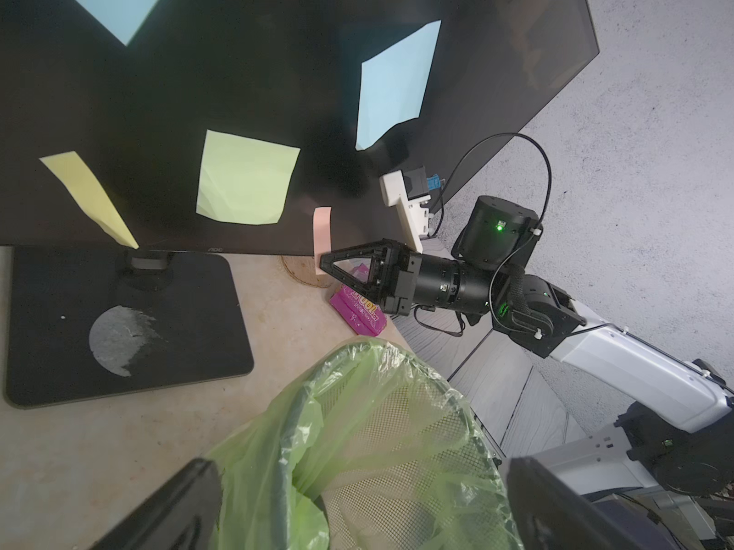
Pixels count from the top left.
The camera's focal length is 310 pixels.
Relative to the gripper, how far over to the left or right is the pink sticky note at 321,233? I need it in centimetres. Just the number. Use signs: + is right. -3.3
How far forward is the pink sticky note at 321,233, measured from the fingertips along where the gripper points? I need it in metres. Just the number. 0.286
